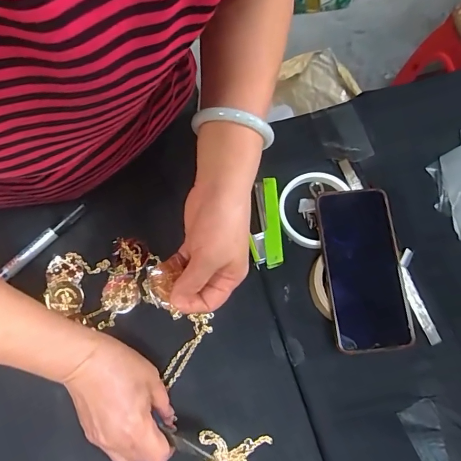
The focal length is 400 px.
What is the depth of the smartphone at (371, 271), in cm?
40.8
